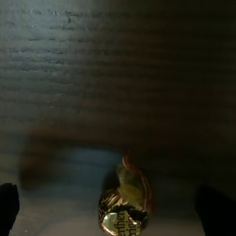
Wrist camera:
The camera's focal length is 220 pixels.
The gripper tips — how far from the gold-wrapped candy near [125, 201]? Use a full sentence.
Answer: The gold-wrapped candy near [125, 201] is located 0.016 m from the end effector's fingertips.
